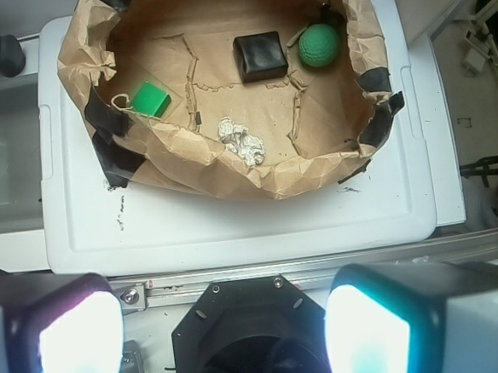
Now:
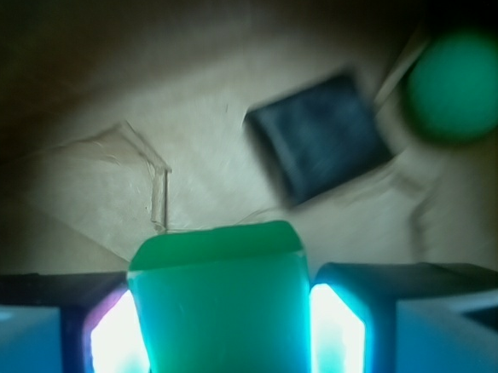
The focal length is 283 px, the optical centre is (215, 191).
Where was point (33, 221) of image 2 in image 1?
[133, 67]
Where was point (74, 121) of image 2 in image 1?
[161, 30]
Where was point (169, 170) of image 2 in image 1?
[198, 59]
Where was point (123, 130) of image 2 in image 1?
[184, 36]
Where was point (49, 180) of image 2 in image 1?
[144, 52]
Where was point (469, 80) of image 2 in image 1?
[317, 39]
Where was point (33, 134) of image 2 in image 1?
[142, 31]
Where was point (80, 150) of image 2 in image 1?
[161, 42]
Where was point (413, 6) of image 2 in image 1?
[315, 13]
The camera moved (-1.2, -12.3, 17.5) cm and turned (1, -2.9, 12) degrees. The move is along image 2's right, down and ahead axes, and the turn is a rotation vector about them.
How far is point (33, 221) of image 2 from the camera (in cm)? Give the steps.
In image 1: (133, 67)
Lens distortion: too large to triangulate
Depth by eye ≈ 13.2 cm
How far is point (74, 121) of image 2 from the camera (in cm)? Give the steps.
In image 1: (161, 30)
Lens distortion: too large to triangulate
Depth by eye ≈ 13.4 cm
